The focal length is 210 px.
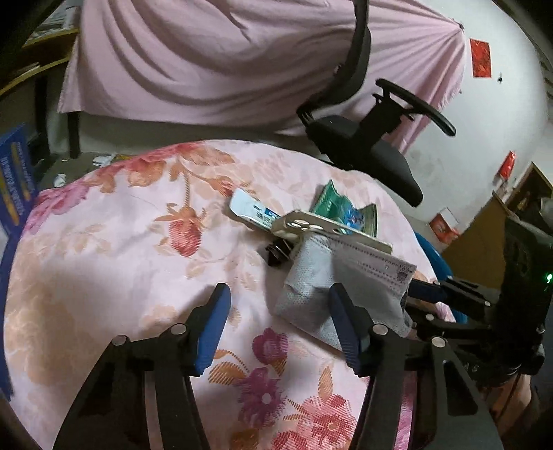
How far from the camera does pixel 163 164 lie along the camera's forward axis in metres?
0.161

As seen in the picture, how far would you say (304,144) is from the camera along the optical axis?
1023 mm

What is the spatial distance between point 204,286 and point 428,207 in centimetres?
217.6

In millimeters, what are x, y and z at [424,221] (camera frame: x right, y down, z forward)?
(1559, -121, 1851)

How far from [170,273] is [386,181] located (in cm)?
57.8

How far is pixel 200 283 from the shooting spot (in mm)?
115

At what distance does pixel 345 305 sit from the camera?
0.302 feet

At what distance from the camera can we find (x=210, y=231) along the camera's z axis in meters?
0.145

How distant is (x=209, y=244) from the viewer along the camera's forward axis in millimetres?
137

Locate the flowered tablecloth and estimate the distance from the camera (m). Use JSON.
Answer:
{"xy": [121, 263], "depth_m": 0.097}

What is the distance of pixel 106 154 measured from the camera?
2.562 feet

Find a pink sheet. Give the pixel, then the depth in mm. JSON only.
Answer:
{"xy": [214, 59], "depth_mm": 582}

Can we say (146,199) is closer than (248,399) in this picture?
No

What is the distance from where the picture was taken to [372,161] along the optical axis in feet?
1.652

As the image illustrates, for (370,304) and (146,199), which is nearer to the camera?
(370,304)

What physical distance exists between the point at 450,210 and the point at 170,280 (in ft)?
8.644

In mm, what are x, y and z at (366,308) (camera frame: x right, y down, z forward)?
(51, 43, 109)

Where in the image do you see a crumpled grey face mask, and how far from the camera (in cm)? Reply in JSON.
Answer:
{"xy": [342, 273], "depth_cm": 11.9}

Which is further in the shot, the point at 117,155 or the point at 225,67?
the point at 117,155

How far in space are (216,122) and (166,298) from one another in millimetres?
891
